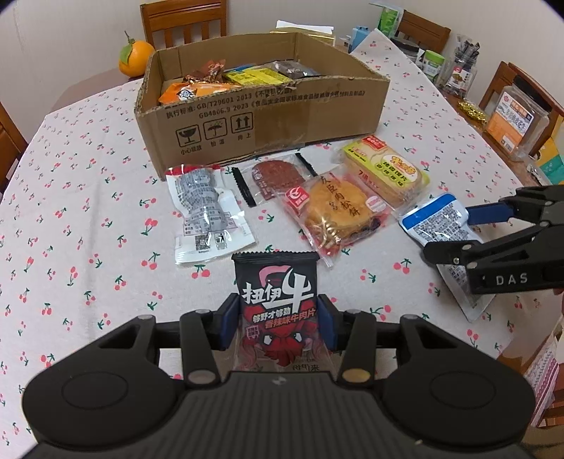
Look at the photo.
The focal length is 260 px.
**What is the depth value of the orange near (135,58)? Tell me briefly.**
Looking through the camera, the orange near (135,58) is about 35.9 cm away.

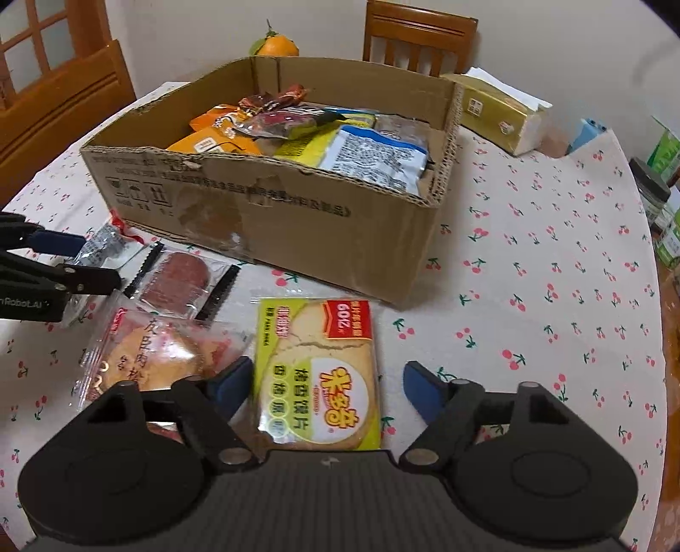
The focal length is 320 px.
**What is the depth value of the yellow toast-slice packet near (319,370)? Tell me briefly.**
Looking through the camera, the yellow toast-slice packet near (319,370) is about 14.1 cm away.

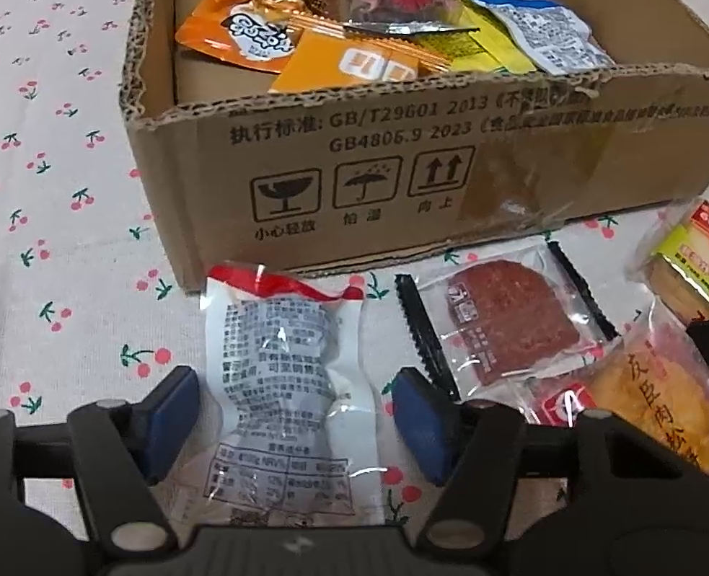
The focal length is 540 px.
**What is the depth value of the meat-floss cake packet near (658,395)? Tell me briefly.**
Looking through the camera, the meat-floss cake packet near (658,395) is about 14.9 cm away.

